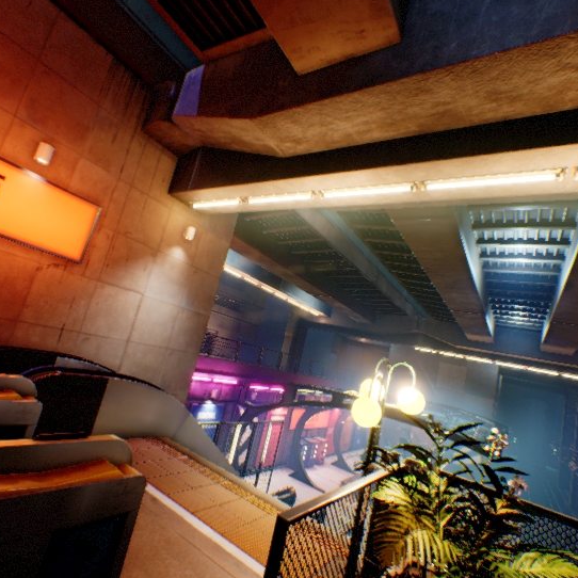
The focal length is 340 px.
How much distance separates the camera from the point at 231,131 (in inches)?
337

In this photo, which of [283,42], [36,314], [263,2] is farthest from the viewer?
[36,314]

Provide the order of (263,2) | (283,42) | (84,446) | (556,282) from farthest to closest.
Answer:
(556,282) > (283,42) > (263,2) > (84,446)

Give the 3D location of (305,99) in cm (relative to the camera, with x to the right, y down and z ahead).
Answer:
(31, -372, 673)

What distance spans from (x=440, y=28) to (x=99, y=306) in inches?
393

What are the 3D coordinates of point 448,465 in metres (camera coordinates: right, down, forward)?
(18.06, 20.06, 39.37)

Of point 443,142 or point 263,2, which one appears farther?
point 443,142

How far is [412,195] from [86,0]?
382 inches

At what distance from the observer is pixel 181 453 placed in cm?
579

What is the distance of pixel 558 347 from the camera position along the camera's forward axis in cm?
2714

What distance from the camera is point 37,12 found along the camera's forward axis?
7.82m

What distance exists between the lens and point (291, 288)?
33.7 m

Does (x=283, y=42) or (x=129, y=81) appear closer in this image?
(x=283, y=42)

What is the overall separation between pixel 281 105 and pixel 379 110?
6.61ft

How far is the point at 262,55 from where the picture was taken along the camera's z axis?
26.0 ft

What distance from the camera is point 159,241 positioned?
1100 centimetres

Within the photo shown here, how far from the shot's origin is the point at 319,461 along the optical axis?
29.2 meters

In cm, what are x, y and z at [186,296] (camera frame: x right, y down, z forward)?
(-370, 28, 1209)

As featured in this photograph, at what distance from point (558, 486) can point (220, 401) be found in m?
53.0

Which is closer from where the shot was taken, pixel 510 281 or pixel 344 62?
pixel 344 62

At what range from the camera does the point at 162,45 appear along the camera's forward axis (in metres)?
10.6

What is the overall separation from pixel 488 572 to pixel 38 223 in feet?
32.8

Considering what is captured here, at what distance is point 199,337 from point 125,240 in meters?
4.54
